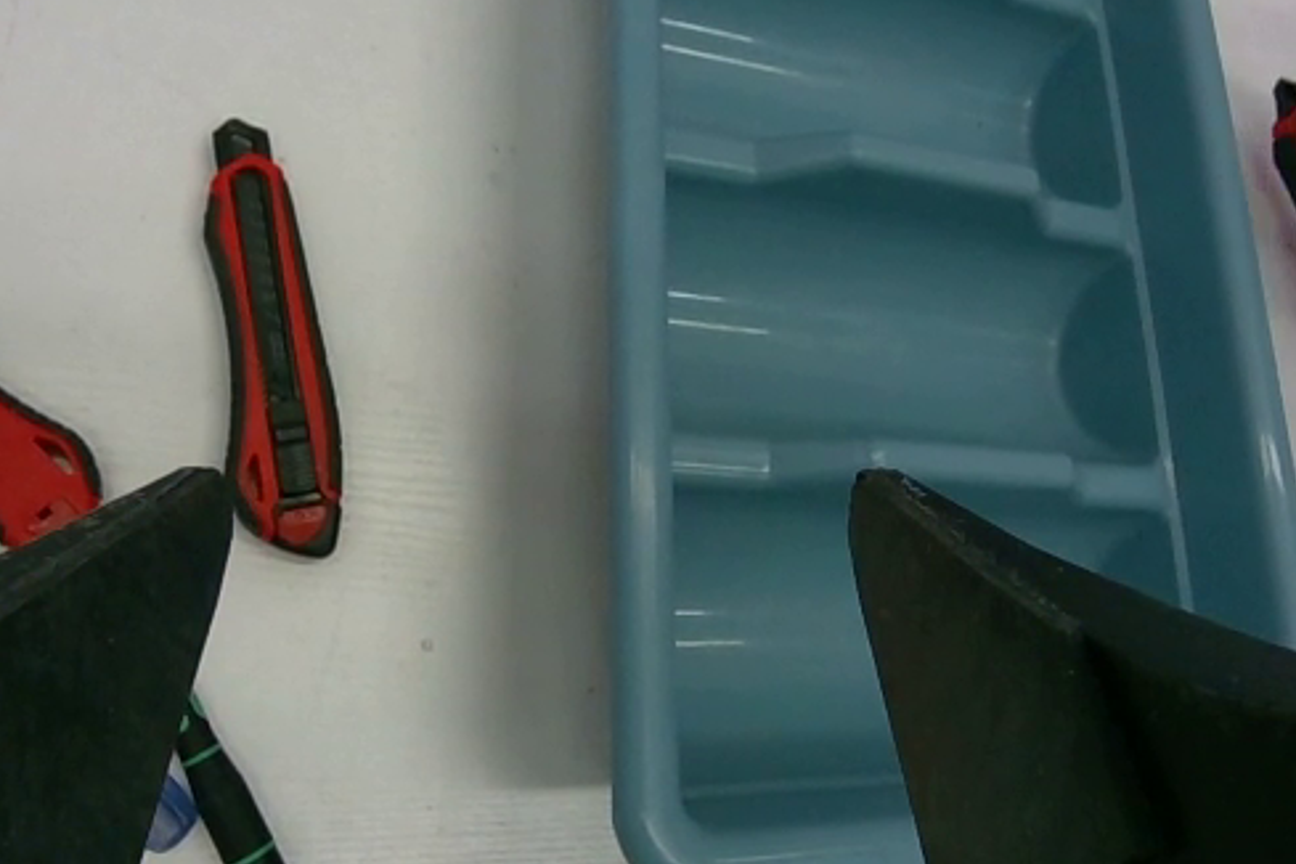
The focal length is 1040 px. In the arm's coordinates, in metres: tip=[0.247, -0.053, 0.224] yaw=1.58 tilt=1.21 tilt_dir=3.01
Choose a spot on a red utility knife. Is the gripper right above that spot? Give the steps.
Red utility knife: at (284, 425)
Going straight down, the gripper lands at: (325, 604)
Gap right in the image: about -0.019 m
Gap up in the image: about 0.057 m
Image right, in the arm's axes = (cos(yaw), sin(yaw)) = (cos(1.58), sin(1.58)) = (-0.009, 1.000)
Image up, in the arm's axes = (-sin(yaw), cos(yaw)) = (-1.000, -0.009)
Move = gap right * image right + gap up * image up = -0.019 * (-0.009, 1.000) + 0.057 * (-1.000, -0.009) = (-0.057, -0.020) m
Goal = tip + move = (0.247, -0.053) + (-0.057, -0.020) = (0.190, -0.073) m
Length of the move = sqrt((-0.057)^2 + (-0.020)^2) = 0.060 m
Lined up (within 0.02 m)? 0.060 >= 0.02, so no
